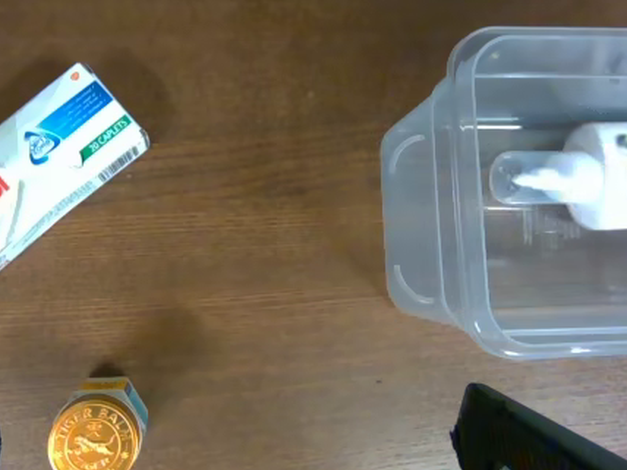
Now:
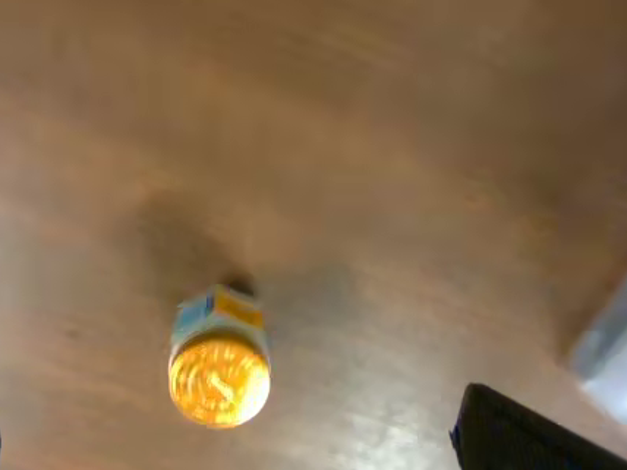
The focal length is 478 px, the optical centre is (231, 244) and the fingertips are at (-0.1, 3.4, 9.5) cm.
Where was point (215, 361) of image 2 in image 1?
[83, 420]
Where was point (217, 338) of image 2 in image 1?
[84, 401]
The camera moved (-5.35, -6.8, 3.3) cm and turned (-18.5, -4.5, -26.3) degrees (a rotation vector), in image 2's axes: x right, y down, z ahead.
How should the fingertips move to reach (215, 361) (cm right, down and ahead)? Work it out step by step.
Match in image 1: (83, 420)
Lens distortion: small
Without the rotation = (83, 420) rotated by (18.5, 4.5, 26.3) degrees = (103, 192)
Disparity in y = 192 - 361 = -169 px
Pixels from centre = 192 - 244 = -52 px
Depth = (focal length * move down - pixels from centre * move ahead) / disparity = (478 * (-6.8) - (-52) * 3.3) / (-169) = (-3250.4 - (-171.6)) / (-169) = -3078.8 / (-169) = 18.2 cm
Right of the camera = (x - centre x) * depth / focal length = (215 - 231) * 18.2 / 478 = -0.6 cm
Down from the camera = (y - centre y) * depth / focal length = (361 - 244) * 18.2 / 478 = 4.5 cm
From the fingertips = (right, down, depth) - fingertips = (-0.6, 4.5, 18.2) - (-0.1, 3.4, 9.5) = (-0.5, 1.1, 8.7) cm
Between the fingers? no
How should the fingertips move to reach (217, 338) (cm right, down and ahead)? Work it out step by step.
Match in image 1: (84, 401)
Lens distortion: small
Without the rotation = (84, 401) rotated by (18.5, 4.5, 26.3) degrees = (110, 177)
Disparity in y = 177 - 338 = -161 px
Pixels from centre = 177 - 244 = -67 px
Depth = (focal length * move down - pixels from centre * move ahead) / disparity = (478 * (-6.8) - (-67) * 3.3) / (-161) = (-3250.4 - (-221.1)) / (-161) = -3029.3 / (-161) = 18.8 cm
Right of the camera = (x - centre x) * depth / focal length = (217 - 231) * 18.8 / 478 = -0.6 cm
Down from the camera = (y - centre y) * depth / focal length = (338 - 244) * 18.8 / 478 = 3.7 cm
From the fingertips = (right, down, depth) - fingertips = (-0.6, 3.7, 18.8) - (-0.1, 3.4, 9.5) = (-0.5, 0.3, 9.3) cm
Between the fingers? no
